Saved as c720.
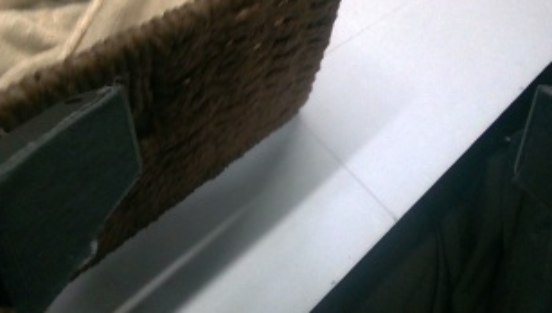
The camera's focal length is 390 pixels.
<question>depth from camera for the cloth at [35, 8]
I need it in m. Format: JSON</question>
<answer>{"result_m": 0.143}</answer>
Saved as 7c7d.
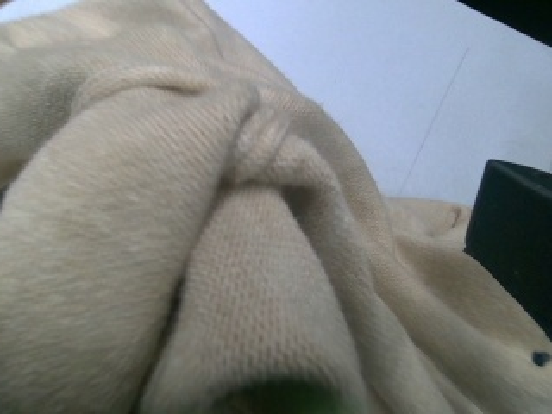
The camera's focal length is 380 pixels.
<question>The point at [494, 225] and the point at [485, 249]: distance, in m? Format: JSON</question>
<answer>{"result_m": 0.007}</answer>
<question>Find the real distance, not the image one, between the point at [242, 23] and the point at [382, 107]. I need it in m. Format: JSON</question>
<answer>{"result_m": 0.125}</answer>
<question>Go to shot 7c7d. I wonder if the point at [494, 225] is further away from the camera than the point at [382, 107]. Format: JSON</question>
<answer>{"result": false}</answer>
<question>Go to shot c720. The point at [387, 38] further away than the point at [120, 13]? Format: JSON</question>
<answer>{"result": true}</answer>
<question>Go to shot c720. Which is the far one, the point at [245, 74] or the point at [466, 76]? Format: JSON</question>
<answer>{"result": "point at [466, 76]"}</answer>
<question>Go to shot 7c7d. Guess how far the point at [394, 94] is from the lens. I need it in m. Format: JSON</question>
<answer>{"result_m": 0.290}</answer>
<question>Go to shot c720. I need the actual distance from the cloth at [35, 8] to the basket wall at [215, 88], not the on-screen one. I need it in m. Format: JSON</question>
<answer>{"result_m": 0.072}</answer>
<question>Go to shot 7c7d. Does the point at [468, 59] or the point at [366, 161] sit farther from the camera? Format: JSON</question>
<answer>{"result": "point at [468, 59]"}</answer>
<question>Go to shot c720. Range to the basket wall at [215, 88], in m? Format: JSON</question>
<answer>{"result_m": 0.139}</answer>
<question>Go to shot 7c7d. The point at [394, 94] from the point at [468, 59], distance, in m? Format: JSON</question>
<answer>{"result_m": 0.092}</answer>
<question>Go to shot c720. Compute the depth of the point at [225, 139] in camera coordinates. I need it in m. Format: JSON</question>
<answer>{"result_m": 0.182}</answer>
